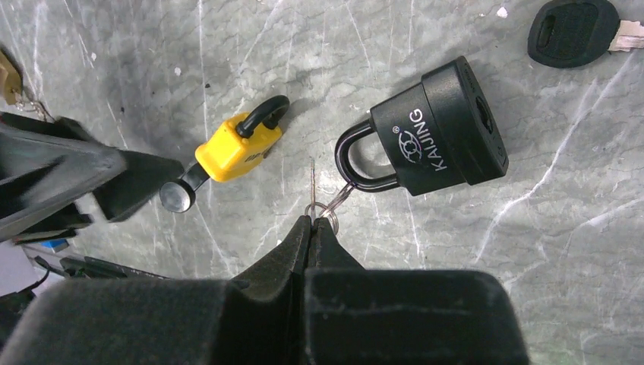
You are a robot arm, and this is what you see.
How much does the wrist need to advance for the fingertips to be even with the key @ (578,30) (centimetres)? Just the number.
4.8
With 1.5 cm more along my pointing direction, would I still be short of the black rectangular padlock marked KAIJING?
Yep
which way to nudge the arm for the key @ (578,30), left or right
right
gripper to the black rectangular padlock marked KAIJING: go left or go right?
right
